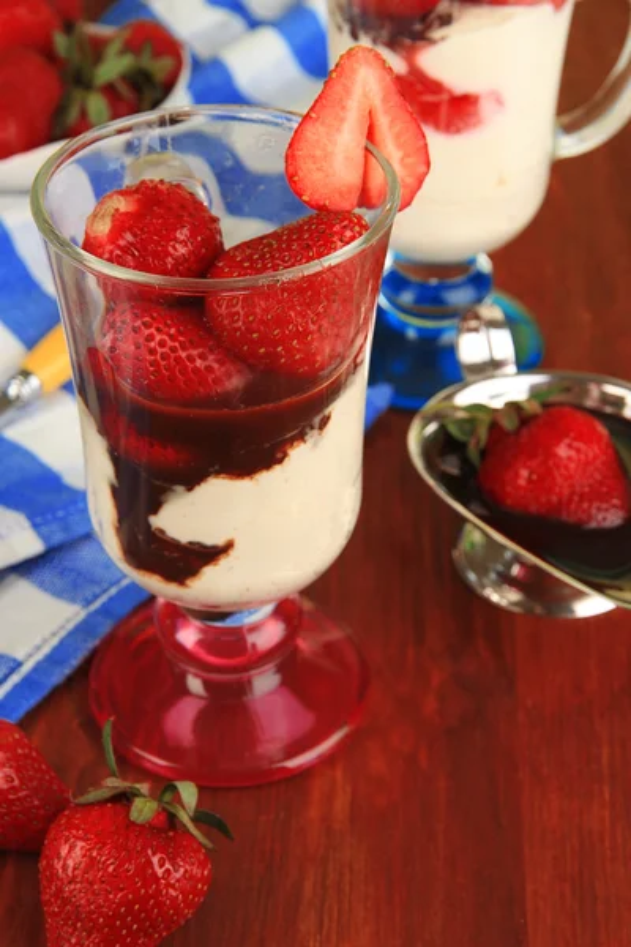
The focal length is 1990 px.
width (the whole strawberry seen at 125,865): 3.3 cm.
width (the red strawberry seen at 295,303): 3.8 cm.
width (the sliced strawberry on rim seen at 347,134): 2.8 cm.
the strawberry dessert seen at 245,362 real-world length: 12.3 cm.
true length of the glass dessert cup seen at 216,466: 15.4 cm.
